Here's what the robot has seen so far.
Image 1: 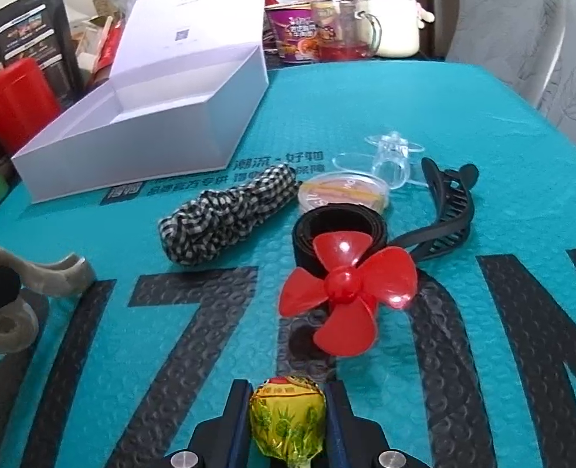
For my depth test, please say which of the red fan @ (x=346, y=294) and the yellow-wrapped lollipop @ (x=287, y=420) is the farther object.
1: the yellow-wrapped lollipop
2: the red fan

2

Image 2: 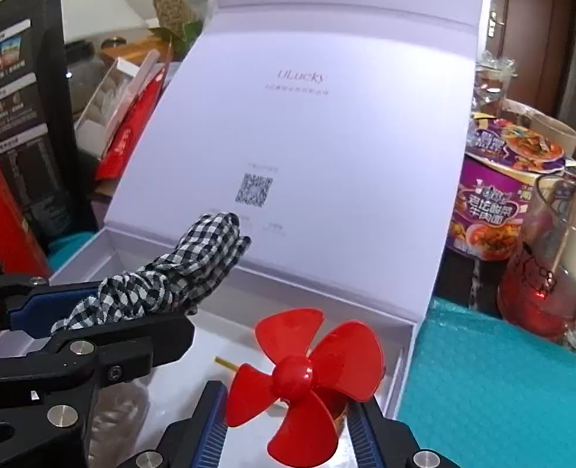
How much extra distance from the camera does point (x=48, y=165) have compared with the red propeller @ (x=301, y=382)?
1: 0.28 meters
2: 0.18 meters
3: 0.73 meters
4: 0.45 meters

2

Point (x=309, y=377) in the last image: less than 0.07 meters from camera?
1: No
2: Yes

1

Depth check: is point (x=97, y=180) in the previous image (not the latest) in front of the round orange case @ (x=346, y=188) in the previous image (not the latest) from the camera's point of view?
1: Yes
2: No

2

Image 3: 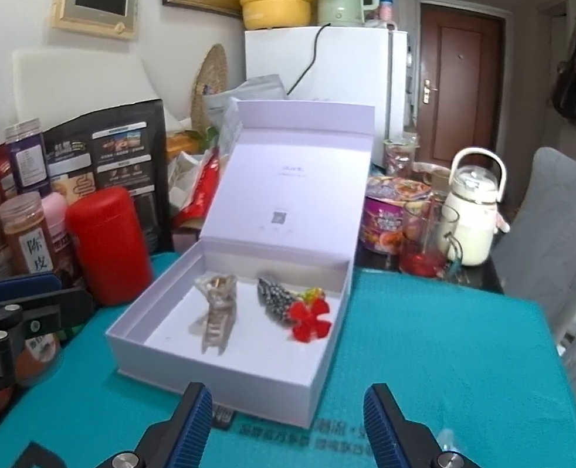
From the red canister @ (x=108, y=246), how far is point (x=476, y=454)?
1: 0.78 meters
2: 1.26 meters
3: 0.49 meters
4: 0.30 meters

3

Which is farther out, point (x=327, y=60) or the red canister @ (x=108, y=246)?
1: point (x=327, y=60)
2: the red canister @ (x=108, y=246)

1

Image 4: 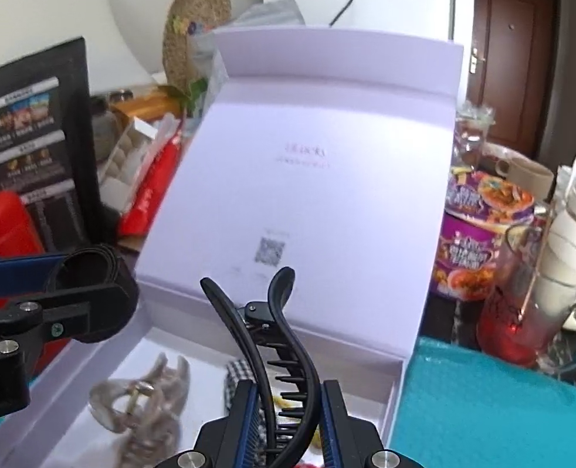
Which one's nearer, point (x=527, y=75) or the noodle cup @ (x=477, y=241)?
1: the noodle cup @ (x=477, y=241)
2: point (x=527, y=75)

1

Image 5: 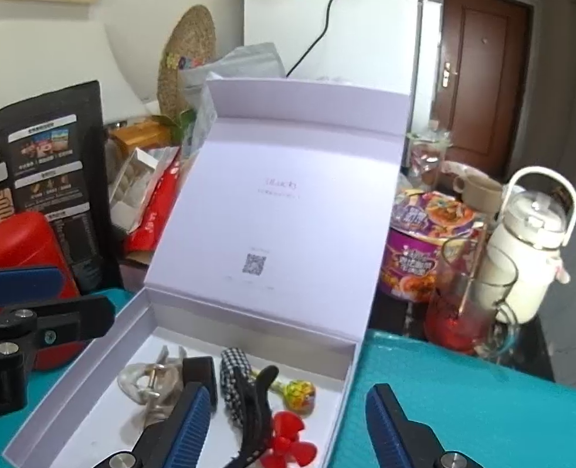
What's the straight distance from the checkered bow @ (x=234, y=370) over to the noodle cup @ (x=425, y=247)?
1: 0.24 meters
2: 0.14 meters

1

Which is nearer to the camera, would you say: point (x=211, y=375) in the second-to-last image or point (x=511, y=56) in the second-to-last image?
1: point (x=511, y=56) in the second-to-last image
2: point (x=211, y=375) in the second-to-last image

2

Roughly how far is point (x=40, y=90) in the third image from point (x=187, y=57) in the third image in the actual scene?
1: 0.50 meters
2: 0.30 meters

1

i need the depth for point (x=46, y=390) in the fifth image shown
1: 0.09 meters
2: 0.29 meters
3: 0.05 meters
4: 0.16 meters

2

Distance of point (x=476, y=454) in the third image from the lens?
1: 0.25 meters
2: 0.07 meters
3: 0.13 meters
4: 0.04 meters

1

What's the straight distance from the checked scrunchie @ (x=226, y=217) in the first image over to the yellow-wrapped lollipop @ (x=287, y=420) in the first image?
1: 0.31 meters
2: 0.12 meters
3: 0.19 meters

2

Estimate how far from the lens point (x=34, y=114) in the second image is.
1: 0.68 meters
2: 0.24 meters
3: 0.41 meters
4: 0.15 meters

2

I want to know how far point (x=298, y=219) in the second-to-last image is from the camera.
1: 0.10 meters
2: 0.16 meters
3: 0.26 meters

3

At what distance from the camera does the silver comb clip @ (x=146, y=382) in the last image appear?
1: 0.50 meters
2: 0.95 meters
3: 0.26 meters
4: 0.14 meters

3

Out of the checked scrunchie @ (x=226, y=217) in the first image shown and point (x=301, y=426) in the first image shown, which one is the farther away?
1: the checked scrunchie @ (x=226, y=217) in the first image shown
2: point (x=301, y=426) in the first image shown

1

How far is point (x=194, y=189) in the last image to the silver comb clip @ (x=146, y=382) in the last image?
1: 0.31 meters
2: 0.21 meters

2

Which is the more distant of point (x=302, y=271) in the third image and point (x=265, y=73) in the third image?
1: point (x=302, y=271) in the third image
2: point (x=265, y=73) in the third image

2

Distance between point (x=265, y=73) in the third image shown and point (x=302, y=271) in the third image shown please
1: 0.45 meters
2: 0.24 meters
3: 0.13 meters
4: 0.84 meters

4

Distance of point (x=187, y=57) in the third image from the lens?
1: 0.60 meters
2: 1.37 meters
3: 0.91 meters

3

